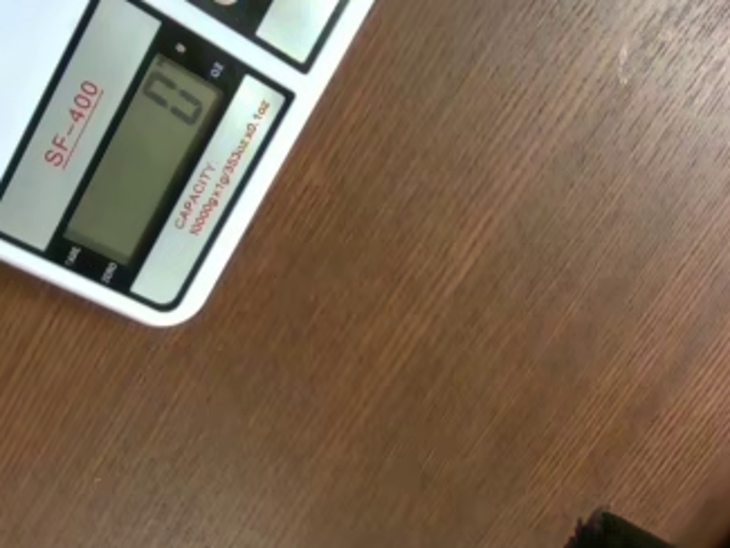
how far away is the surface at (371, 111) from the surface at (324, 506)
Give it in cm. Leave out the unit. 12.7
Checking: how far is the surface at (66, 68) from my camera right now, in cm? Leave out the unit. 16.8
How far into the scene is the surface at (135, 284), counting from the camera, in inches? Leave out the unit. 7.4
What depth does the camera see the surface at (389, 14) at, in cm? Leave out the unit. 20.9
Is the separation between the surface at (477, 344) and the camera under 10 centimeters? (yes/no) no
